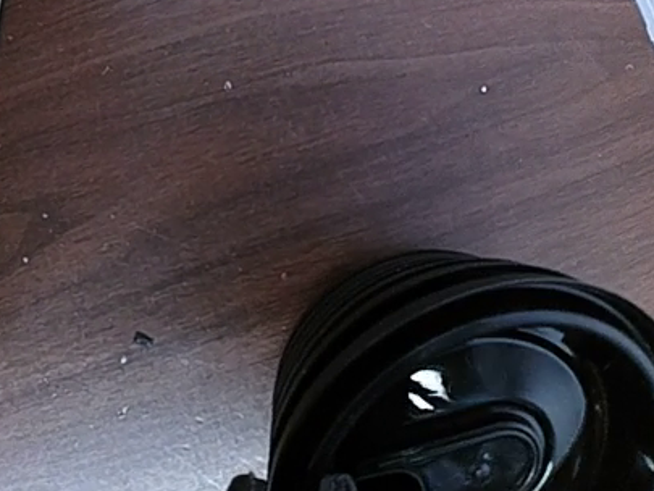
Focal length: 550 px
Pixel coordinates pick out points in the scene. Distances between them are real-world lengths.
<question>Please compute the straight-line distance between the spot at (595, 167) and the spot at (18, 306).</question>
<answer>213 mm</answer>
<question>how far away is the spot at (385, 443) from the spot at (611, 346)</question>
<answer>47 mm</answer>
<question>Which is farther from the spot the photo was taken from, the spot at (188, 238) or the spot at (611, 346)?</question>
<answer>The spot at (188, 238)</answer>
<question>The spot at (385, 443) — depth?</question>
<answer>103 mm</answer>
<question>Compute the depth of the spot at (86, 315) in camera coordinates.</question>
<answer>168 mm</answer>
<question>Looking at this photo, what's the depth of the spot at (595, 167)?</question>
<answer>189 mm</answer>
<question>In the actual world, the spot at (367, 214) is how far from the spot at (188, 238)?</question>
<answer>59 mm</answer>
<question>Estimate depth: the spot at (18, 306).</question>
<answer>165 mm</answer>
